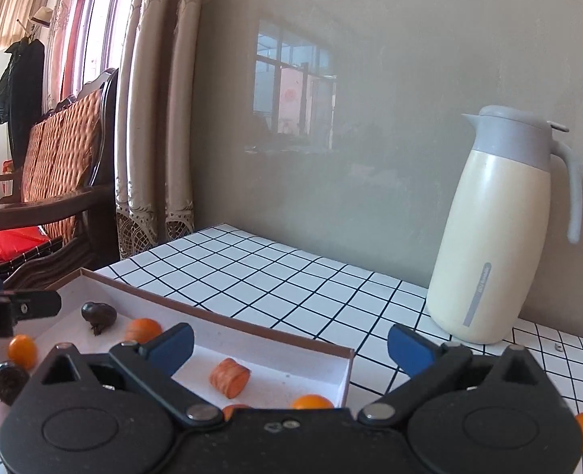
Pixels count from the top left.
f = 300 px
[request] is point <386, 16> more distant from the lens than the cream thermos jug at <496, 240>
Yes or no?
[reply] yes
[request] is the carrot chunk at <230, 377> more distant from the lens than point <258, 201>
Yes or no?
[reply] no
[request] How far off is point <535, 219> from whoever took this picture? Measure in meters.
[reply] 0.243 m
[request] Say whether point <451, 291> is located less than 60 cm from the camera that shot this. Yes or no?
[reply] yes
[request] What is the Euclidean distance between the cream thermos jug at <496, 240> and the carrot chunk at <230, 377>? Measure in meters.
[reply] 0.293 m
